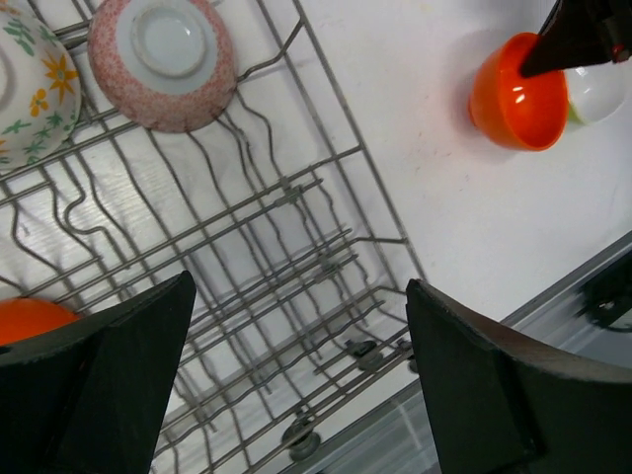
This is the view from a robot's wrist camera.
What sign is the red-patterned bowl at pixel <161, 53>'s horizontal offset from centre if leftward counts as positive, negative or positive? Positive.
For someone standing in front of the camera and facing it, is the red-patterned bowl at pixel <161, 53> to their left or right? Right.
